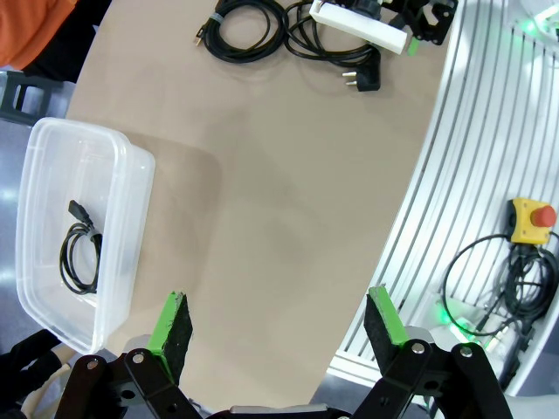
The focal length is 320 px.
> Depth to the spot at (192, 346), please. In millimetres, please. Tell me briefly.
Approximately 474mm.
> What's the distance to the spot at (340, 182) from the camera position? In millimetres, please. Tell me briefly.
Around 410mm.
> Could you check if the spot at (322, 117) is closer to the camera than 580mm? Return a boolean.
true
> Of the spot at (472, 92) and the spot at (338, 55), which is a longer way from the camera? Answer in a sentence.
I think the spot at (472, 92).
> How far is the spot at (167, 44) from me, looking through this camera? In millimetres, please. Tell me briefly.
Depth: 438mm.
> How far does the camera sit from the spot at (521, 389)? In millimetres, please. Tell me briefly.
Somewhere near 451mm.
